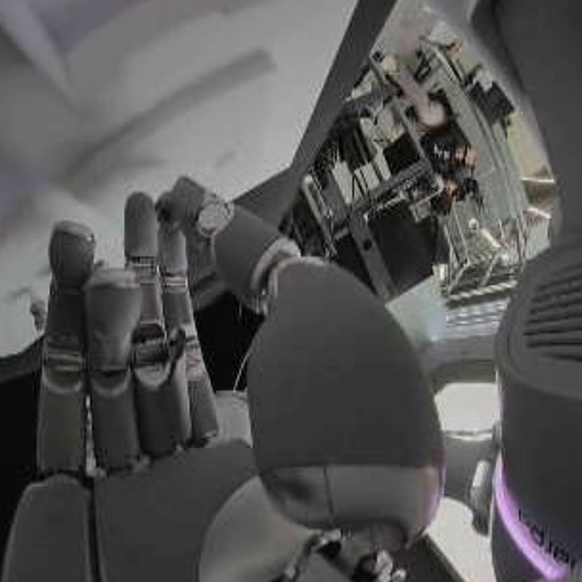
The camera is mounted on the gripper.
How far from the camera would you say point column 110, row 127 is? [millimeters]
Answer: 81 mm
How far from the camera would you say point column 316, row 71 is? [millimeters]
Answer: 151 mm
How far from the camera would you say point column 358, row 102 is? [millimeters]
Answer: 1085 mm
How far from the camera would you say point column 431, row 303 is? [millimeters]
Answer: 3217 mm
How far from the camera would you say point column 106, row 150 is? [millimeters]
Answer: 89 mm
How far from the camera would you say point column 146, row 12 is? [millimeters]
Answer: 54 mm
